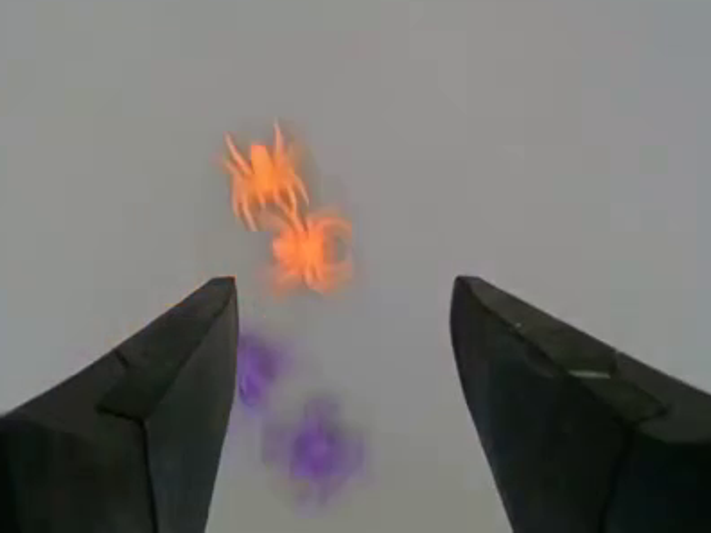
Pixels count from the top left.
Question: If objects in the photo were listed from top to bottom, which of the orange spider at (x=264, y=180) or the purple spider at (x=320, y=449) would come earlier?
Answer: the orange spider

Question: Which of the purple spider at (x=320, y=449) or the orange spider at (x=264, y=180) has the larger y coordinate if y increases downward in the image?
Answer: the purple spider

